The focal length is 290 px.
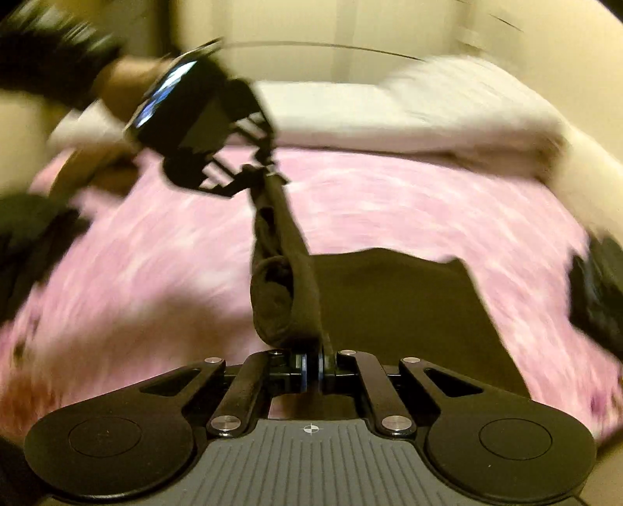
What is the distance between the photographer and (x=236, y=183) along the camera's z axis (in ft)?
1.015

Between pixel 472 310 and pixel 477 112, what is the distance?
66.5 cm

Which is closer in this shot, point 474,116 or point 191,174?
point 191,174

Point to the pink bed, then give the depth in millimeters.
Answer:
(389,206), 568 millimeters

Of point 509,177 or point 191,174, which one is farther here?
point 509,177

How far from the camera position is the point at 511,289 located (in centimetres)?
41.3

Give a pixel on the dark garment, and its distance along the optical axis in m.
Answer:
(389,304), 0.392 m

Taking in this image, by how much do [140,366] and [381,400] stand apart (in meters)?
0.365

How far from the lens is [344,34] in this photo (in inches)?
56.62

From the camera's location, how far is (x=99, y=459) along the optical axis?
3.6cm

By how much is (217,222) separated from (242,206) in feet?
0.214

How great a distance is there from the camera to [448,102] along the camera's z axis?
71.9cm

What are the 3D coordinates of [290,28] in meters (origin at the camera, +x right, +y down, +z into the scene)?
(-0.109, -1.678, 1.419)

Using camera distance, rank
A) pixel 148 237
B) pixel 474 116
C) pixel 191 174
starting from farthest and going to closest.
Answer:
pixel 474 116
pixel 148 237
pixel 191 174

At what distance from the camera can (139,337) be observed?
1.154 ft

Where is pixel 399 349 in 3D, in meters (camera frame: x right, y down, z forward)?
(0.119, 0.099, 0.343)

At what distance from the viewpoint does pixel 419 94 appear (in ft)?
2.749

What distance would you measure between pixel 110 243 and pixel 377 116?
2.534 ft

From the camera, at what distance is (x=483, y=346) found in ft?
1.104
